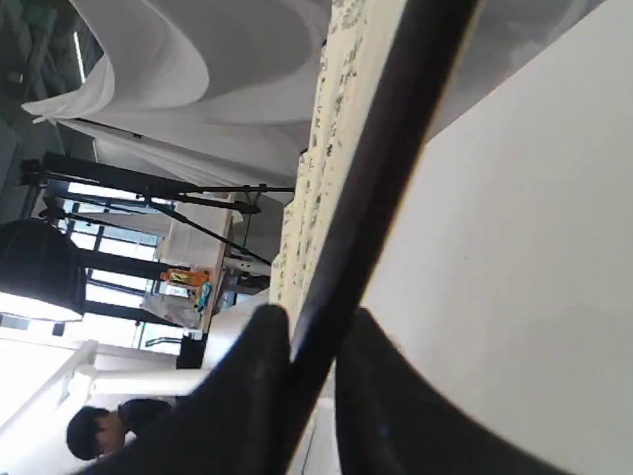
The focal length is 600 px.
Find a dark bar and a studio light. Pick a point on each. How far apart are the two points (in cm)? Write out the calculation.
Dark bar: pixel (371, 165), depth ≈ 9.0 cm
Studio light: pixel (8, 270), depth ≈ 328.9 cm
Gap in the image plane ≈ 170.8 cm
Depth gap = 328.9 − 9.0 = 319.9 cm
Straight-line distance = √(gap in the image plane² + depth gap²) = √(170.8² + 319.9²) = 362.6 cm
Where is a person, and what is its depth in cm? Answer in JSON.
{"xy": [100, 429], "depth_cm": 241.0}
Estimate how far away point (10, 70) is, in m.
5.488
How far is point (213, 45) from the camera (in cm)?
195.5
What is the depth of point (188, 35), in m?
1.937
